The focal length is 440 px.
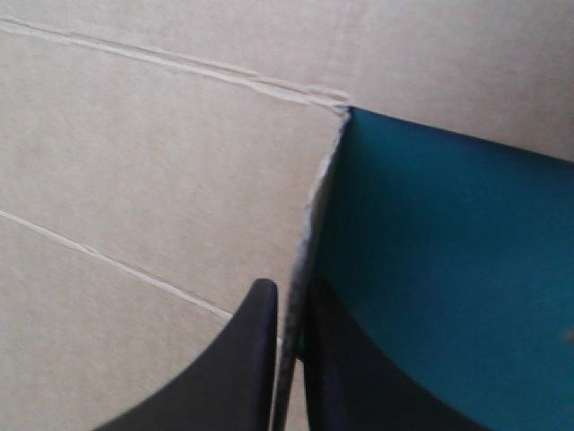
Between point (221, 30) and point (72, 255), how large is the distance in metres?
0.145

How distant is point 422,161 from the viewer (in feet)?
0.444

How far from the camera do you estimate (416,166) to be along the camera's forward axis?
13.7 cm

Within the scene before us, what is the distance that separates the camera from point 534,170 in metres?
0.123

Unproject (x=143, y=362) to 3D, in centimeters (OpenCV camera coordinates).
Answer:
(-7.2, 8.5, 22.6)

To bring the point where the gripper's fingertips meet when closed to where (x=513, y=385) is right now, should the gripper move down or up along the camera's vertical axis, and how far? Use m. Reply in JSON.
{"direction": "down", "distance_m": 0.029}

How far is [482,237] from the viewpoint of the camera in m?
0.134

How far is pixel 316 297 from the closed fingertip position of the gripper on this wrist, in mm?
19

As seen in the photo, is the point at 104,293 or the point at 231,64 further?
the point at 104,293

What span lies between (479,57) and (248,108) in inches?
2.95

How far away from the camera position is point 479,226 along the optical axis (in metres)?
0.133

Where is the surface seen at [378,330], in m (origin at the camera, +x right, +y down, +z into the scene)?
(0.033, 0.049, 0.159)

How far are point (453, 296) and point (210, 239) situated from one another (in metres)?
0.095

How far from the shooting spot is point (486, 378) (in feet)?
0.480

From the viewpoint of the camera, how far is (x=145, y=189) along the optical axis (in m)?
0.192

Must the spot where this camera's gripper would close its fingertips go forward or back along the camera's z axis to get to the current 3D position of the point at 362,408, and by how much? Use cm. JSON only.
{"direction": "back", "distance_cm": 5.7}

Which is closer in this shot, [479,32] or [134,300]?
[479,32]

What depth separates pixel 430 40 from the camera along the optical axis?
0.413 feet

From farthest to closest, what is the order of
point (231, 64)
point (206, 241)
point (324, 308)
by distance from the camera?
point (206, 241), point (231, 64), point (324, 308)

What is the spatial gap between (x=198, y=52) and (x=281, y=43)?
0.033 m

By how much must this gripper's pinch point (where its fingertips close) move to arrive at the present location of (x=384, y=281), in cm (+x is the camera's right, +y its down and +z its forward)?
(3.3, -0.2, 3.0)

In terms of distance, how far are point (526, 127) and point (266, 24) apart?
0.085 meters

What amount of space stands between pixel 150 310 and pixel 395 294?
0.122 metres

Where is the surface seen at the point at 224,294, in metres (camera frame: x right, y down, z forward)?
(-0.026, 0.043, 0.189)

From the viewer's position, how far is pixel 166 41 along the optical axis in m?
0.165

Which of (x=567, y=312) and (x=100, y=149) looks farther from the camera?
(x=100, y=149)

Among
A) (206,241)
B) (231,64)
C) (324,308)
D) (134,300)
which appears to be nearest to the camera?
(324,308)
